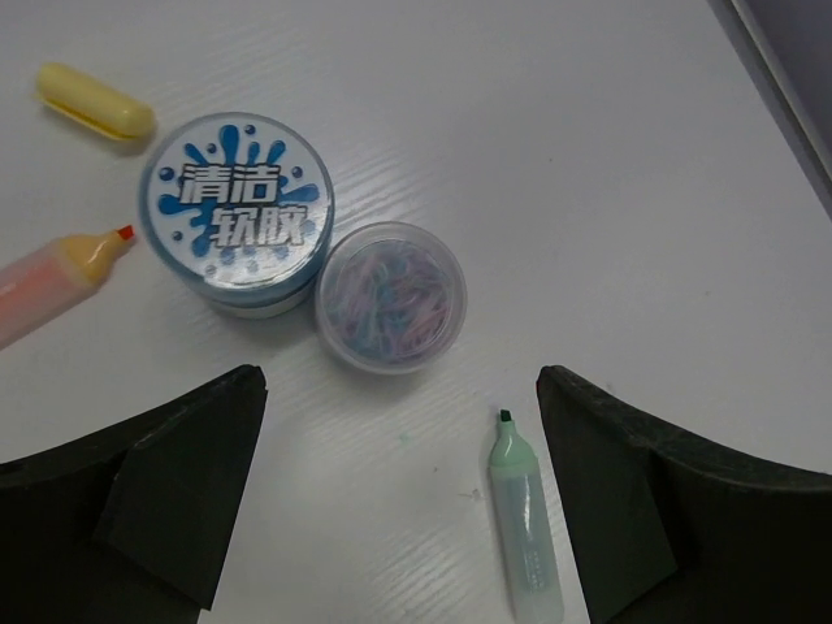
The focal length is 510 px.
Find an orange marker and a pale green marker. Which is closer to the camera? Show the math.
Orange marker: at (52, 280), depth ≈ 20.6 cm
Pale green marker: at (527, 520), depth ≈ 24.1 cm
Comparison: 20.6 < 24.1
Closer: orange marker
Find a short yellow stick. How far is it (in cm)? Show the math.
Pixel: (95, 102)
Endpoints: (84, 125), (104, 84)
Size in the image = √((104 − 84)² + (125 − 84)²) = 46 px
Physical size ≈ 2.0 cm
Depth = focal length × physical size / size in the image = 510 × 2.0 / 46 = 22.2 cm
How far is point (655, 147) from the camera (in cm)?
29.2
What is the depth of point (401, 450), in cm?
24.0
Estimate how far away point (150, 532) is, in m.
0.089
